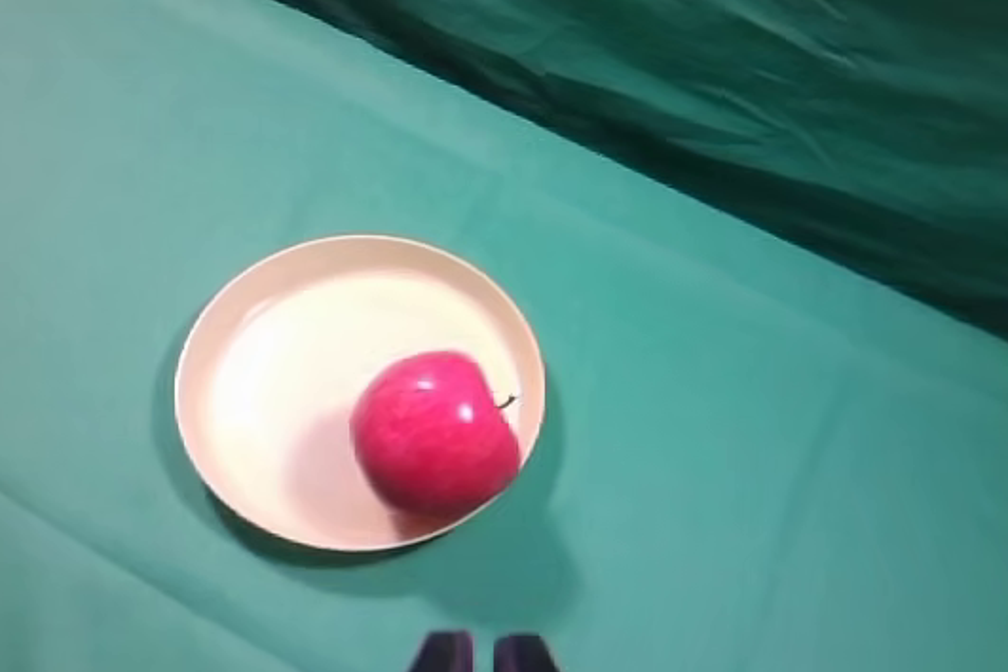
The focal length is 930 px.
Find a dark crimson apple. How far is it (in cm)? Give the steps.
Location: (435, 431)
Edges: (388, 366), (477, 506)
Size in the image = √((477 − 388)² + (506 − 366)²) = 166 px
Real size ≈ 7.5 cm
Depth = focal length × real size ÷ size in the image = 930 × 7.5 ÷ 166 = 42.0 cm
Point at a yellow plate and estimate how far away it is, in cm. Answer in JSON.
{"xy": [261, 348], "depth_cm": 49.5}
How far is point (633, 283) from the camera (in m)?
0.54
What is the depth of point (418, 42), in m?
0.62
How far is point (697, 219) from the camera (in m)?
0.56
